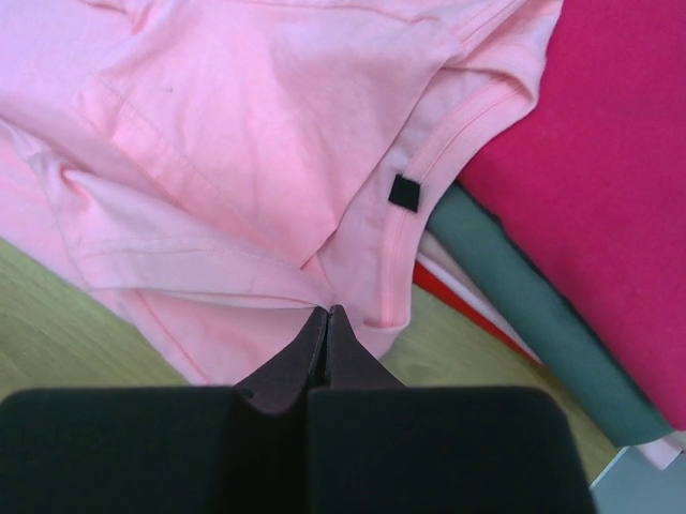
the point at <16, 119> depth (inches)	9.8
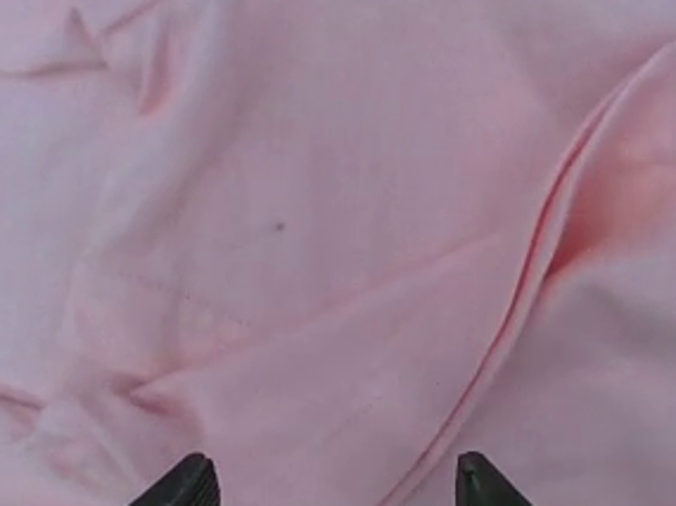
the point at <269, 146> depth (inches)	8.6
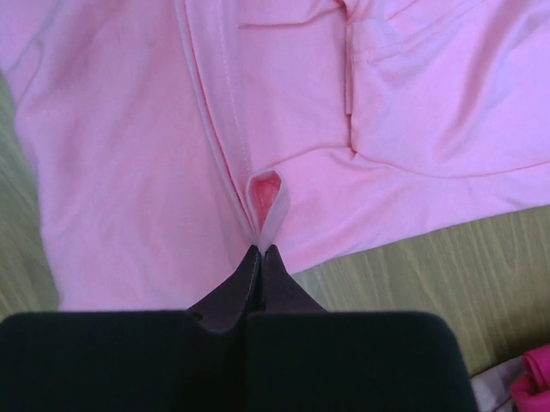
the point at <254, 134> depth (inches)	8.4
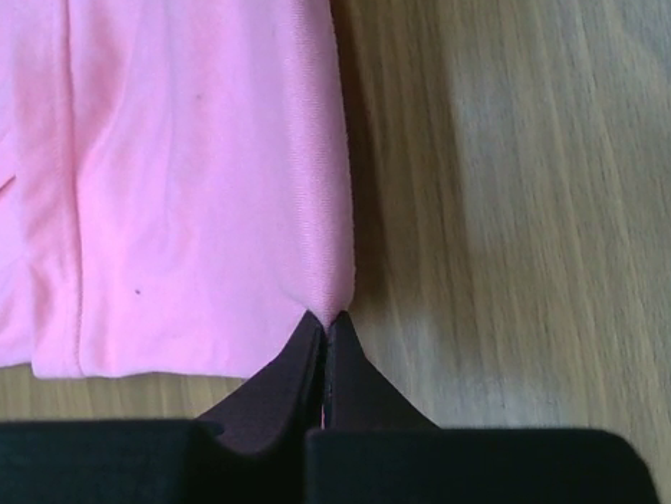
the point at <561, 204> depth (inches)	7.3
